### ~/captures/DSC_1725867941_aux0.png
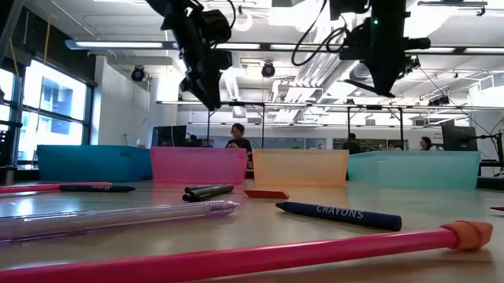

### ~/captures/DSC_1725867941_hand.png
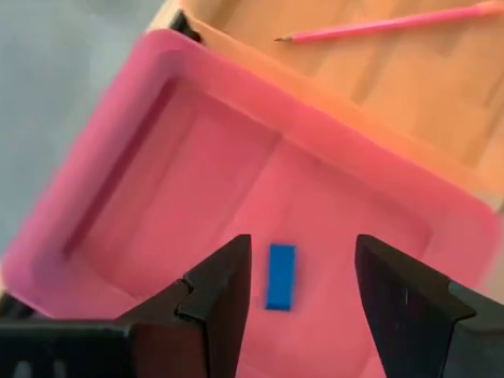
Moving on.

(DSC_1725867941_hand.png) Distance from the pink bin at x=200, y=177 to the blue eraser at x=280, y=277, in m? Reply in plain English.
Straight-line distance, the blue eraser at x=280, y=277 to the pink bin at x=200, y=177: 0.099 meters.
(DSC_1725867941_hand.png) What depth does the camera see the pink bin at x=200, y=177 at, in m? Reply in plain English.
The pink bin at x=200, y=177 appears at a camera distance of 0.279 meters.
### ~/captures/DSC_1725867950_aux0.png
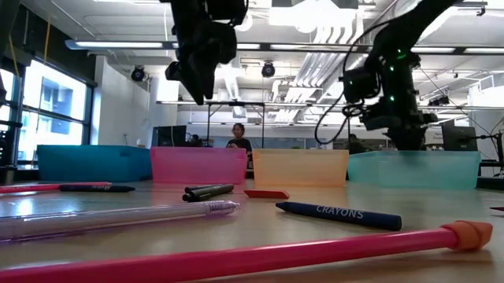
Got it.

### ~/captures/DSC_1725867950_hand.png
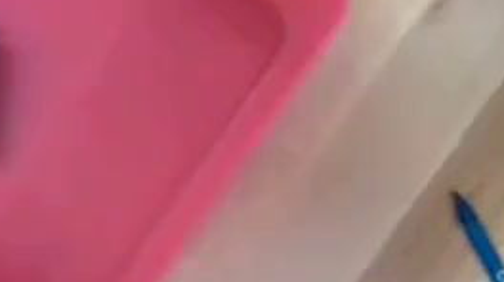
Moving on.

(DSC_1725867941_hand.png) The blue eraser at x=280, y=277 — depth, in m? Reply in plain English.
The blue eraser at x=280, y=277 appears at a camera distance of 0.257 meters.
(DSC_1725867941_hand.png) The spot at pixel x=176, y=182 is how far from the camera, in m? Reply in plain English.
The spot at pixel x=176, y=182 is at a depth of 0.280 meters.
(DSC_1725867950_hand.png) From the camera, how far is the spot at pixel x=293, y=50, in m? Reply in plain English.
The scene depth at the spot at pixel x=293, y=50 is 0.247 meters.
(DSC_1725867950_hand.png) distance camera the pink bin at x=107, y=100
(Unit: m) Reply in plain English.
By my estimate, the pink bin at x=107, y=100 is 0.249 meters from the camera.
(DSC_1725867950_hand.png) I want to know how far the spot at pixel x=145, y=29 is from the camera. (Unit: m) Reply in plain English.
By my estimate, the spot at pixel x=145, y=29 is 0.249 meters from the camera.
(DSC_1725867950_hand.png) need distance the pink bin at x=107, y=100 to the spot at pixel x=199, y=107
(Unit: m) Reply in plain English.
The straight-line distance between the pink bin at x=107, y=100 and the spot at pixel x=199, y=107 is 0.035 meters.
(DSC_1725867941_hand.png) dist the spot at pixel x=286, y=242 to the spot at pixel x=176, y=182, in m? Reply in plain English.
The straight-line distance between the spot at pixel x=286, y=242 and the spot at pixel x=176, y=182 is 0.099 meters.
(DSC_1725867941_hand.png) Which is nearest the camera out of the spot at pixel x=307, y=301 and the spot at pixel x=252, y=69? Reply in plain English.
Of the spot at pixel x=307, y=301 and the spot at pixel x=252, y=69, the camera is closer to the spot at pixel x=252, y=69.
